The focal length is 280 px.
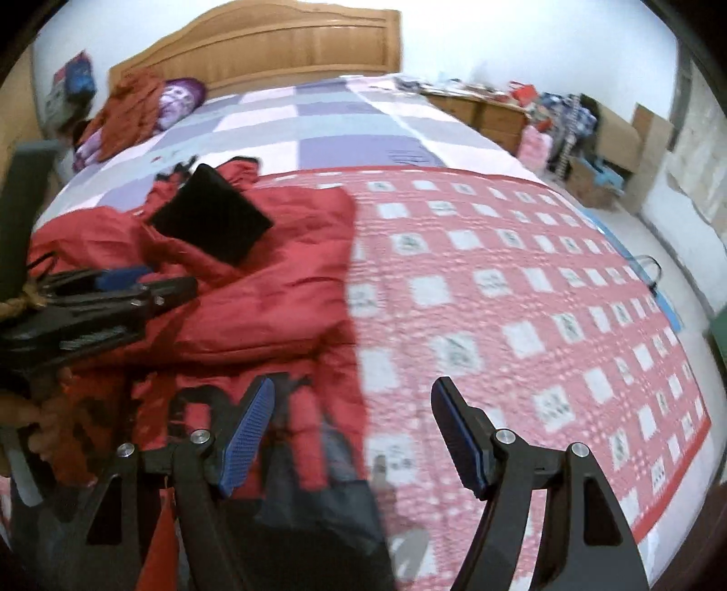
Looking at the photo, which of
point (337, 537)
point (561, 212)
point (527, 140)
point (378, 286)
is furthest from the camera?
point (527, 140)

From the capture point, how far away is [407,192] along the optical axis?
419mm

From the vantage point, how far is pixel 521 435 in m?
0.184

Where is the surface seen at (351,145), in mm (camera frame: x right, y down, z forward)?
(-9, -367, 560)

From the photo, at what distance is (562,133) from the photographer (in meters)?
1.437

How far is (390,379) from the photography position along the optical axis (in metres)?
0.221

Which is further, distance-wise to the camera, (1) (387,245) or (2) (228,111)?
(2) (228,111)

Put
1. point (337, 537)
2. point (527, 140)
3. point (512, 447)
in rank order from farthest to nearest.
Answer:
1. point (527, 140)
2. point (337, 537)
3. point (512, 447)

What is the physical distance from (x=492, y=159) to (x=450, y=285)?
0.538 m

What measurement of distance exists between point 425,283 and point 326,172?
1.003ft

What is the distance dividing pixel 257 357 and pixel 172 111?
1.482 m

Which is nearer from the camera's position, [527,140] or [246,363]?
[246,363]

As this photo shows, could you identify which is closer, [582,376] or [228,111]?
[582,376]

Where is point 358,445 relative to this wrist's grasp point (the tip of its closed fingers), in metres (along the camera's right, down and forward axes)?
(0.001, 0.053, 0.035)

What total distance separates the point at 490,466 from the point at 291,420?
5.10 inches

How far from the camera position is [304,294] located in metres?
0.206

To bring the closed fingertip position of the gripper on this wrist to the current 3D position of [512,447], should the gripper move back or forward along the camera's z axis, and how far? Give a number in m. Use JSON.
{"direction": "back", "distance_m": 0.064}

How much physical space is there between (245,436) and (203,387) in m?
0.131

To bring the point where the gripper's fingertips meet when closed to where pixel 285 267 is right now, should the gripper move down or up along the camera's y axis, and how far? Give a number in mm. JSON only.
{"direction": "up", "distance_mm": 68}

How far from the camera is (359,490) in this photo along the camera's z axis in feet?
0.439

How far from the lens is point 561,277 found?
0.311 meters

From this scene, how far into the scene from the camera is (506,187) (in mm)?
477

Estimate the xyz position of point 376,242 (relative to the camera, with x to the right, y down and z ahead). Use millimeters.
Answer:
(26, -79, 331)

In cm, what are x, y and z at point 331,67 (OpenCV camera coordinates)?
(-14.9, -148.2, 125.2)

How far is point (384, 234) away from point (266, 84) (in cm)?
170.3

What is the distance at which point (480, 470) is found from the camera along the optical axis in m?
0.062

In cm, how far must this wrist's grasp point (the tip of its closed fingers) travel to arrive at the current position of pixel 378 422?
8.7
